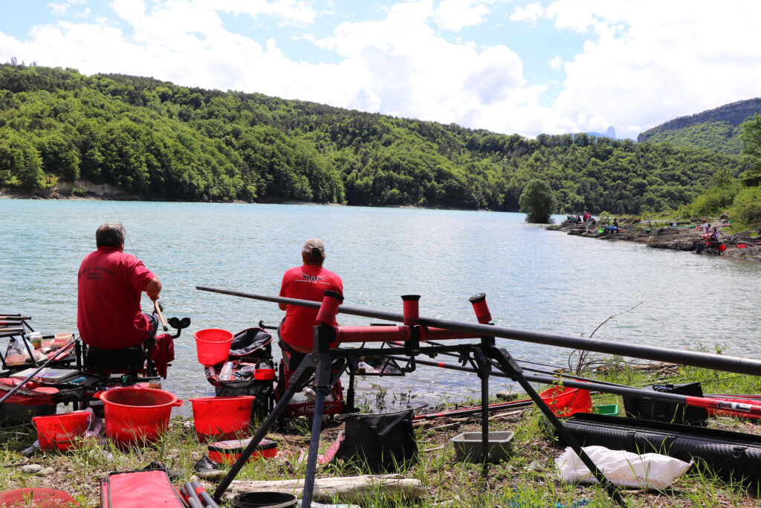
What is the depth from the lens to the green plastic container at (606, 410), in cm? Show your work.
Opposite edges: (593, 410), (618, 409)
True size parallel to the image plane ≈ 25.9 cm
Size in pixels = sqrt((618 - 593)^2 + (410 - 409)^2) = 25 px
Focal length ≈ 590 px
Depth = focal length * true size / size in pixels = 590 * 25.9 / 25 = 611.2 cm
